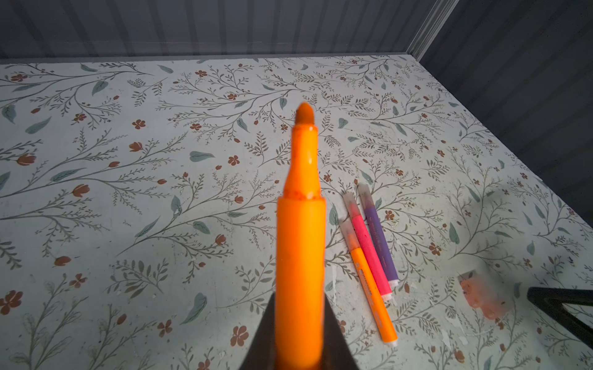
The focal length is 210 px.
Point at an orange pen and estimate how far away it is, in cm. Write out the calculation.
Pixel: (301, 203)
Opposite edges: (277, 236), (325, 237)
Apparent size = sqrt((325 - 277)**2 + (237 - 236)**2) = 48 px
True size ~ 1.3 cm
Distance from the camera = focal length * true size / apparent size = 210 * 1.3 / 48 = 5.7 cm
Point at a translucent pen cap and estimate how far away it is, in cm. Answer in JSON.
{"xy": [346, 228], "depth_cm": 27.5}
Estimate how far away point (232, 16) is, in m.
0.408
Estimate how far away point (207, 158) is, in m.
0.294
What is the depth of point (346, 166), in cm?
34.3
